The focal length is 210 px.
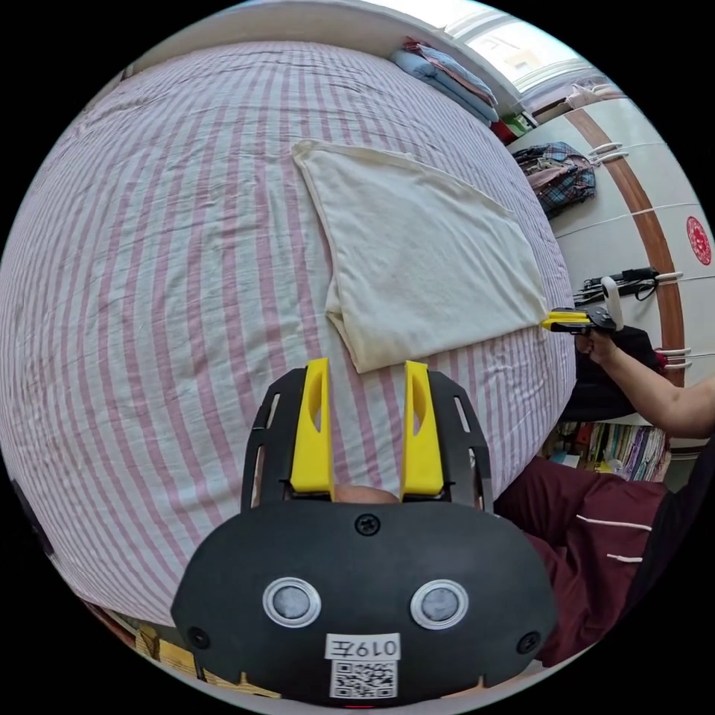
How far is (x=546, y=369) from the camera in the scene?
527 millimetres

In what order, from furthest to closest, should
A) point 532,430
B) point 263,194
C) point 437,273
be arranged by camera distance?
point 532,430
point 437,273
point 263,194

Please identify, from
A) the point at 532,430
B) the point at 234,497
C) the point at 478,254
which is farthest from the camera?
the point at 532,430

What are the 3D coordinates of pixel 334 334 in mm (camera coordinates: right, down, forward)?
(-32, -35, 261)

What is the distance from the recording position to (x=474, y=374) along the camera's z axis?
35.4 cm

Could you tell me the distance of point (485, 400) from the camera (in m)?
0.37

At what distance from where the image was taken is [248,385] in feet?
0.70

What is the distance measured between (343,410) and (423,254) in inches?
11.01

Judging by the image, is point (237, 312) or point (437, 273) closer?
point (237, 312)

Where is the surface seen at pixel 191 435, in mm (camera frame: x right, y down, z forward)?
(-190, 82, 182)

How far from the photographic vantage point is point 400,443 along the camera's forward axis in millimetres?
285

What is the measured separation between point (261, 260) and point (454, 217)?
404mm

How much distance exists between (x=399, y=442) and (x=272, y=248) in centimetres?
31.5

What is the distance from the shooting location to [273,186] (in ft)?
0.75

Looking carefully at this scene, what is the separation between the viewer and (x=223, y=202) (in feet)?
0.65

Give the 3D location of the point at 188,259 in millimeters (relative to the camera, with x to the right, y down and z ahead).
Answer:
(-207, -124, 183)

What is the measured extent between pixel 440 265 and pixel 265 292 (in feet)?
0.95

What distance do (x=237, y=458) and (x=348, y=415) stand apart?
14.6cm

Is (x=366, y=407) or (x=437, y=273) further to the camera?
(x=437, y=273)

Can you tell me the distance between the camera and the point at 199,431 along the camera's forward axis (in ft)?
0.61

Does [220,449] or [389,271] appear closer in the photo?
[220,449]

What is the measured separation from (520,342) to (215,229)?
0.66m

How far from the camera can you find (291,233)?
24.1 cm
